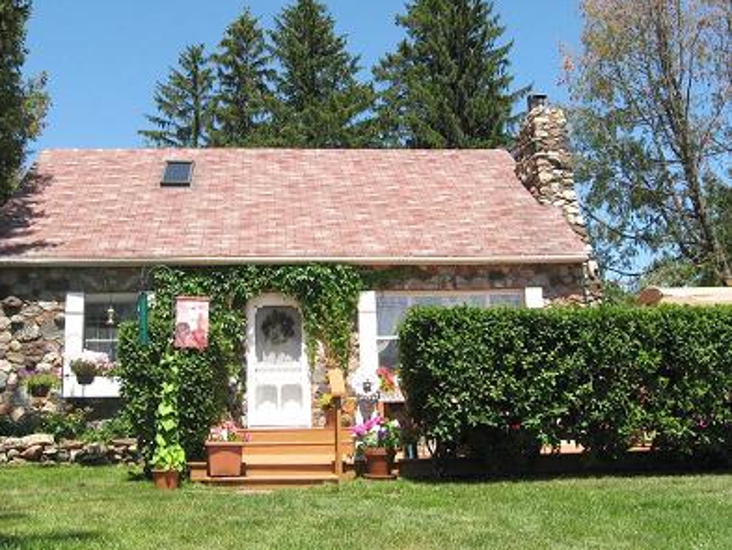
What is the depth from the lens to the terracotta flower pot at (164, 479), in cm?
918.0
